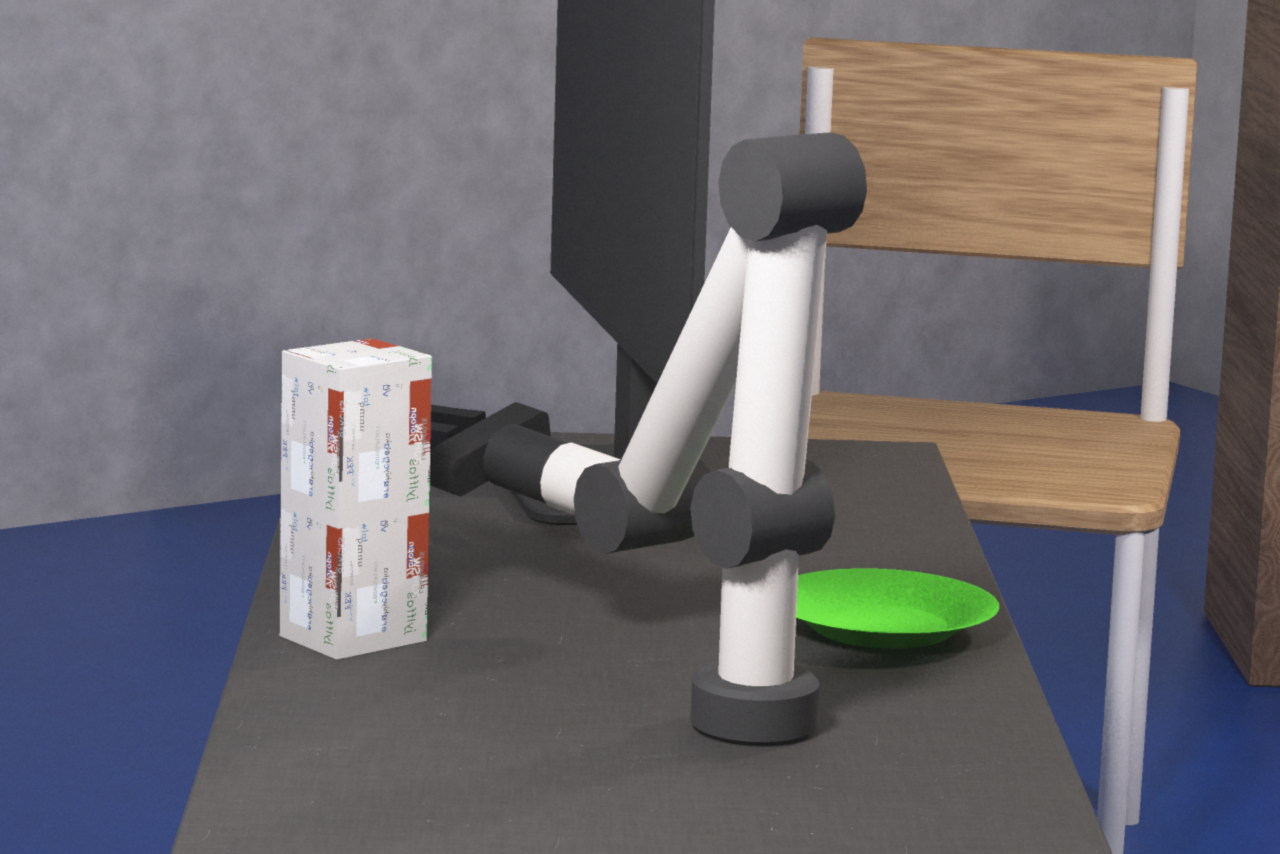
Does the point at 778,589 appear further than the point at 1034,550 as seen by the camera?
No

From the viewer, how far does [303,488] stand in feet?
7.596

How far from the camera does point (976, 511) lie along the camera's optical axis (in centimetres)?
340.7

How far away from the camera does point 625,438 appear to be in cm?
276.2

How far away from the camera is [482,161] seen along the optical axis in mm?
5223

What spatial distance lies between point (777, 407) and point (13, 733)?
82.92 inches

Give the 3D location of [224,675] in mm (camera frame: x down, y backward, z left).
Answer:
(306, -4275, 512)

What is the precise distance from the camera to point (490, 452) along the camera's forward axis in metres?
2.424

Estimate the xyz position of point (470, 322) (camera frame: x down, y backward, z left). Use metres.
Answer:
(-0.159, -5.271, 0.257)

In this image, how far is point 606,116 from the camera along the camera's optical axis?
2.764 meters

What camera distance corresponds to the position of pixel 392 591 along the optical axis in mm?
2331

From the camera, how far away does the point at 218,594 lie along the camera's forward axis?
4.620m

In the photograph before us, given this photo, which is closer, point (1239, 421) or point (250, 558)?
point (1239, 421)

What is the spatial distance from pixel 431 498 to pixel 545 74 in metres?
2.585

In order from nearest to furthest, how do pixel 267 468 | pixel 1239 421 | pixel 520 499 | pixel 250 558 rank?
1. pixel 520 499
2. pixel 1239 421
3. pixel 250 558
4. pixel 267 468

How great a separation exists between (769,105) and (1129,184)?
183.8cm

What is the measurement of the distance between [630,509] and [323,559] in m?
0.208
